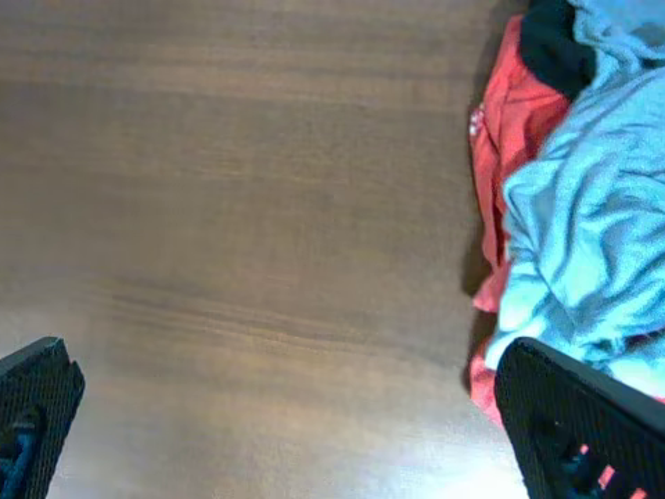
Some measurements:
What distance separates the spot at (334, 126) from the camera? about 51.6 centimetres
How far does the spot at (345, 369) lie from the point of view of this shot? about 47.2 centimetres
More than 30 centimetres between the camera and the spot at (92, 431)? yes
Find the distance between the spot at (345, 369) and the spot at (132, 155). about 34.4 centimetres
